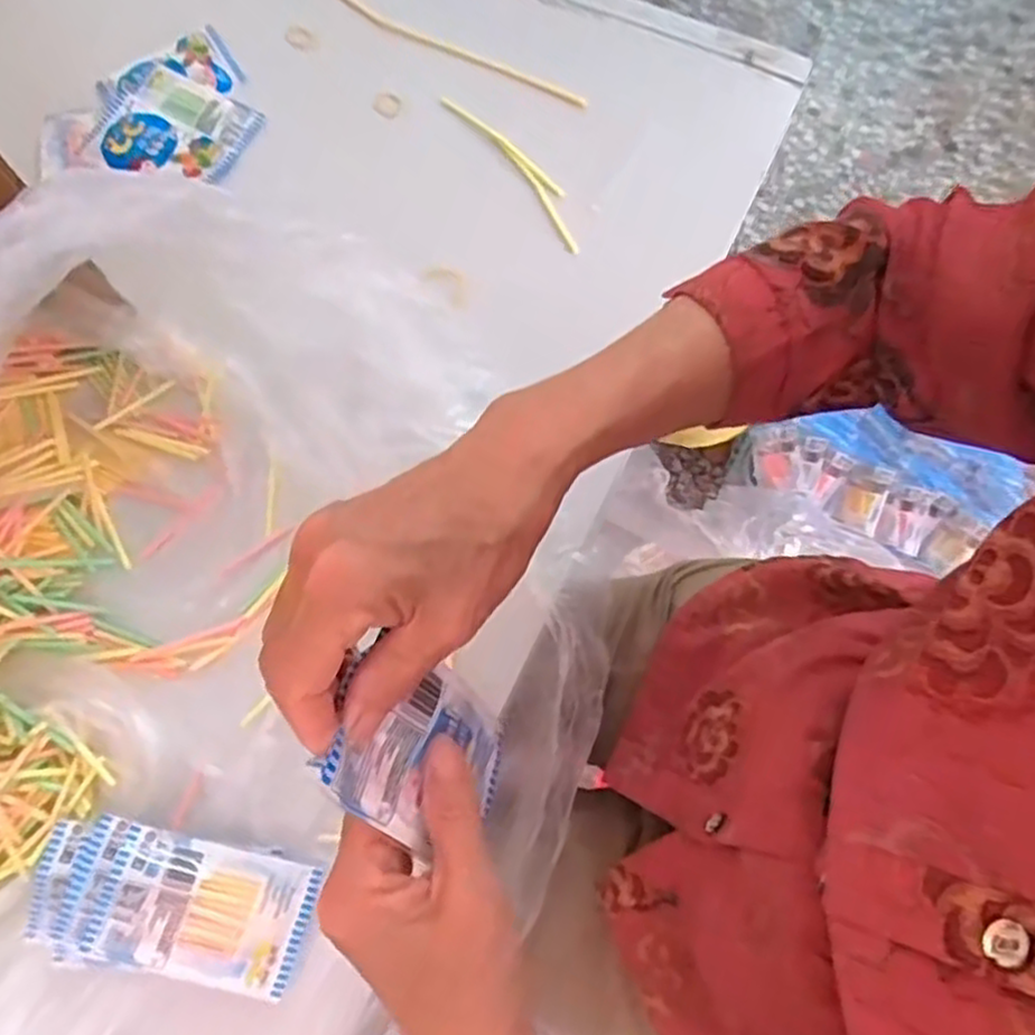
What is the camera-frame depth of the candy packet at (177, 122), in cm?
58.7
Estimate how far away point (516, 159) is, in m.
0.574
